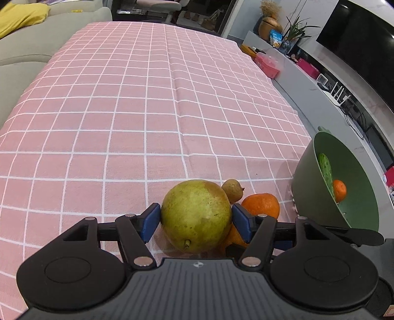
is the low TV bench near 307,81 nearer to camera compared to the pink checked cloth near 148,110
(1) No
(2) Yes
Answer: (1)
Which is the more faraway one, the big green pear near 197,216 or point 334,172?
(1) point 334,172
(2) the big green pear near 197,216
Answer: (1)
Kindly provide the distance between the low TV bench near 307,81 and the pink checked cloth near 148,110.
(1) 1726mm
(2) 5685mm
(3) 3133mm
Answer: (1)
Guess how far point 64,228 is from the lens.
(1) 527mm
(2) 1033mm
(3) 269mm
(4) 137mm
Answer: (4)
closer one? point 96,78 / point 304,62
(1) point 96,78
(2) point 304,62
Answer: (1)
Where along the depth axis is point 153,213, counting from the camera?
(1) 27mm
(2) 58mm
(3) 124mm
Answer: (3)
